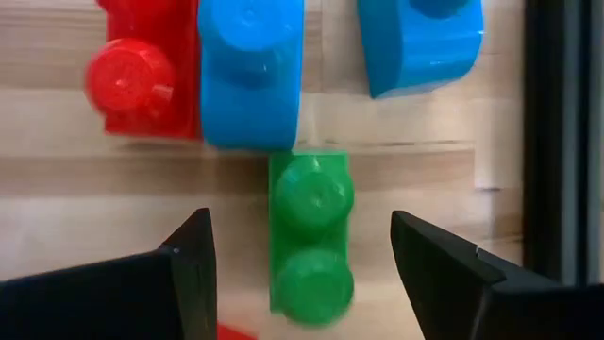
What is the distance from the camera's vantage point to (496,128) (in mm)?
149

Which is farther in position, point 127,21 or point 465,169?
point 465,169

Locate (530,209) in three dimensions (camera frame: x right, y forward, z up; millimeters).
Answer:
(109, 149, -19)

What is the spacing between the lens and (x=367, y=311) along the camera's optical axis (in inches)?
5.66

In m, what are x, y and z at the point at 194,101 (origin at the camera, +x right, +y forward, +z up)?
(-0.039, 0.106, 0.024)

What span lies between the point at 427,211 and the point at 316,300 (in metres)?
0.075

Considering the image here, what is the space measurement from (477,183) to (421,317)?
0.089 metres

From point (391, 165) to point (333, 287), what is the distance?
0.066 meters

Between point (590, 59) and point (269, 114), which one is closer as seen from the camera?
point (269, 114)

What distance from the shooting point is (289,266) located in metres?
0.102

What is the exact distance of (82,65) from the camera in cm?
12.6

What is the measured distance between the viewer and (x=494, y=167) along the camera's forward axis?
0.149 metres

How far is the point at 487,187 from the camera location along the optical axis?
14.9 cm

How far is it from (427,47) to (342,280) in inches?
3.31

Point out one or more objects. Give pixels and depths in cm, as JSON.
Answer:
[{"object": "blue block", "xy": [251, 76], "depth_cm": 9.2}, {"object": "green block", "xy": [310, 231], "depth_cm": 10.2}]

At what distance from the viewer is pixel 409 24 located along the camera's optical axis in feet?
0.335

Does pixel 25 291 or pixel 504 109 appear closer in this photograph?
pixel 25 291

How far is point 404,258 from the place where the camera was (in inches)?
3.70
